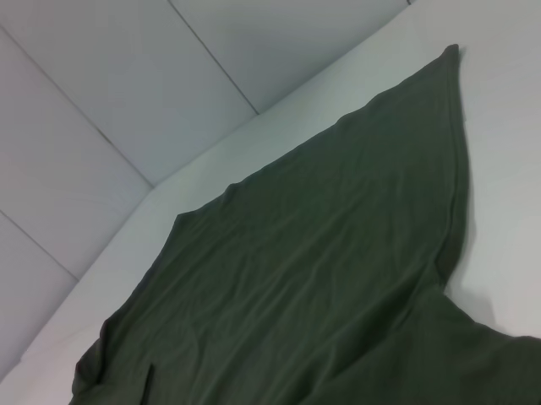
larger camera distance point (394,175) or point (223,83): Point (223,83)
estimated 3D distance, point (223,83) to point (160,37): 0.161 m
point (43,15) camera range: 1.105 m
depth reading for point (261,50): 1.061 m
